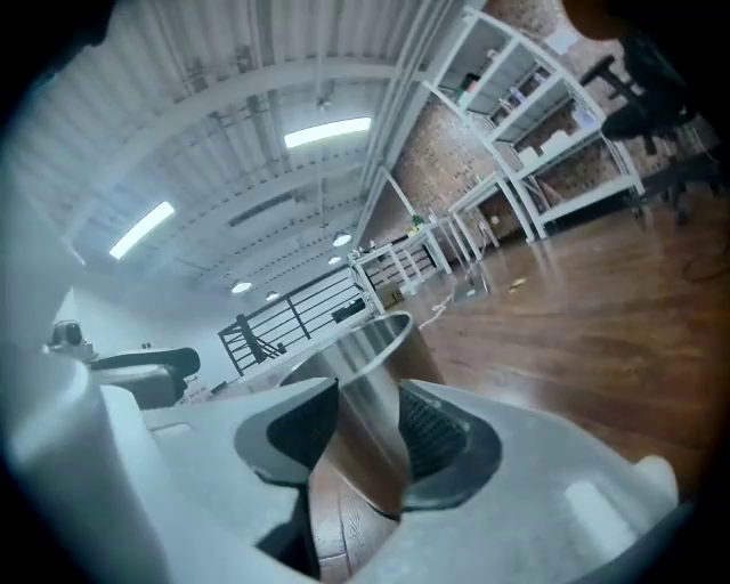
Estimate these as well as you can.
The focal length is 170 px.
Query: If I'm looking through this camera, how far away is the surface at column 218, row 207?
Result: Approx. 2.250 meters
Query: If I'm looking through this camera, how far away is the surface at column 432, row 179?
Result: Approx. 2.510 meters
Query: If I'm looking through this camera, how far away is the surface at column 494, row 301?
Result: Approx. 0.748 meters
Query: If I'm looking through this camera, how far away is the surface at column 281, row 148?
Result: Approx. 2.058 meters
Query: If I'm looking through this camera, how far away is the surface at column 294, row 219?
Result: Approx. 4.137 meters
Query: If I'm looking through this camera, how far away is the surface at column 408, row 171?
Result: Approx. 2.841 meters
